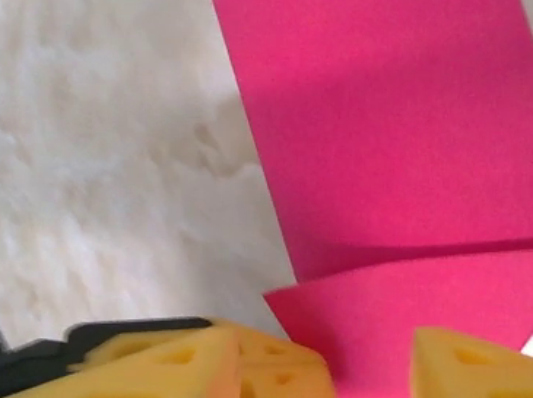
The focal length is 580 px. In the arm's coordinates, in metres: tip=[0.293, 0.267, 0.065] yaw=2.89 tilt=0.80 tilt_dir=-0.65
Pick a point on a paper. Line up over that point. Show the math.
Paper: pixel (425, 188)
Where the gripper would land: (494, 256)
Offset right in the picture ~ -0.019 m
Offset up in the picture ~ 0.013 m
Picture right, in the arm's axes = (cos(yaw), sin(yaw)) = (cos(2.89), sin(2.89)) = (-0.969, 0.249)
Picture up, in the arm's axes = (-sin(yaw), cos(yaw)) = (-0.249, -0.969)
Move = offset right * picture right + offset up * picture up = -0.019 * (-0.969, 0.249) + 0.013 * (-0.249, -0.969) = (0.015, -0.017) m
Goal = tip + move = (0.293, 0.267) + (0.015, -0.017) = (0.308, 0.250) m
Length of the move = sqrt(0.015**2 + (-0.017)**2) = 0.023 m
Lined up already (within 0.02 m)? 0.023 >= 0.02, so no
